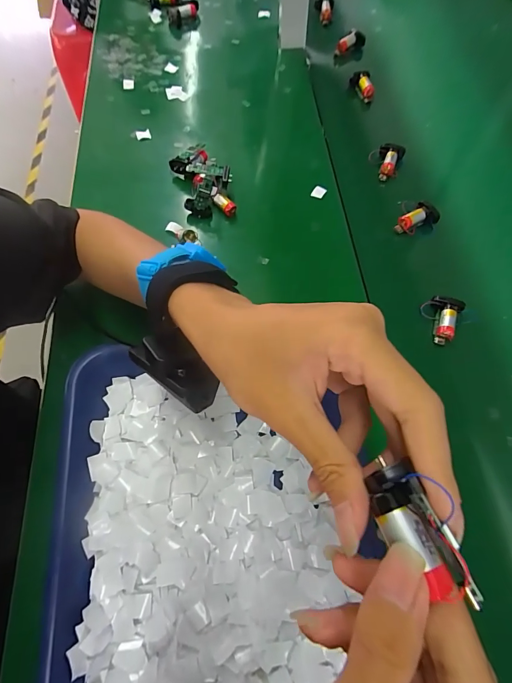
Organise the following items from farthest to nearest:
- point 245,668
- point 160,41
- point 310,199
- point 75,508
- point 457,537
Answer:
point 160,41
point 310,199
point 75,508
point 245,668
point 457,537

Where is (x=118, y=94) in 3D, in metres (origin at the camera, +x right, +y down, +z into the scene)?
(-0.207, -0.372, 0.545)

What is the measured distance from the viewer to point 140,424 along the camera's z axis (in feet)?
1.088

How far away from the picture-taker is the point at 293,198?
477mm

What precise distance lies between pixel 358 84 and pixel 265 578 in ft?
2.185

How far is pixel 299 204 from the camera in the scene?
474mm

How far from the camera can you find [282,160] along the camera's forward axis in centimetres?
50.4

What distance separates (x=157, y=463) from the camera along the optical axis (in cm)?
31.3

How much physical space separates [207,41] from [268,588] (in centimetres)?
78.1

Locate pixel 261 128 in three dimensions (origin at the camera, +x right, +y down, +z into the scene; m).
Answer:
(0.008, -0.315, 0.533)

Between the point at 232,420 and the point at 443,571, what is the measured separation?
0.231 m

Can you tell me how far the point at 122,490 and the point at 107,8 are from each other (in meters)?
0.815

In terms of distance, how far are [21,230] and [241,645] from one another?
0.340m

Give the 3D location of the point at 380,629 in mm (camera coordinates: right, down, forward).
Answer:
(40, 92, 115)

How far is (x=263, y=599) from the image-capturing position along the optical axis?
10.73 inches

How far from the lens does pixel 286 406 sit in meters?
0.160

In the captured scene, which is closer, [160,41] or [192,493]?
[192,493]

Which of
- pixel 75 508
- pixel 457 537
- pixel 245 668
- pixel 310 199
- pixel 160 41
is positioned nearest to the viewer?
pixel 457 537

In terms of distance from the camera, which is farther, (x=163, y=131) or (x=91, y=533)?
(x=163, y=131)

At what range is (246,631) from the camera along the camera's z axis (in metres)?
0.264

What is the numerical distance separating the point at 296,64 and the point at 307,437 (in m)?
0.644

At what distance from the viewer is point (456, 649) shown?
0.118 metres

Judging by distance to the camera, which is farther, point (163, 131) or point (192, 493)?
point (163, 131)
